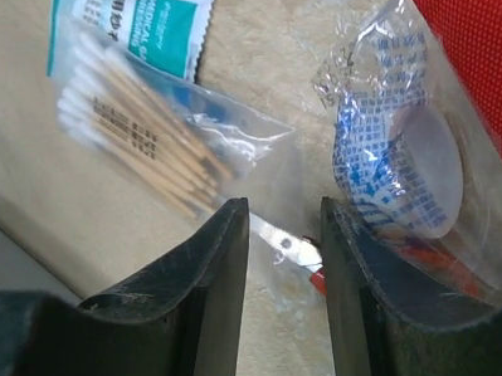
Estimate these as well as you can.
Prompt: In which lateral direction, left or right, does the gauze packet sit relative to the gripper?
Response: Left.

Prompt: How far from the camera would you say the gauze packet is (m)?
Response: ~0.189 m.

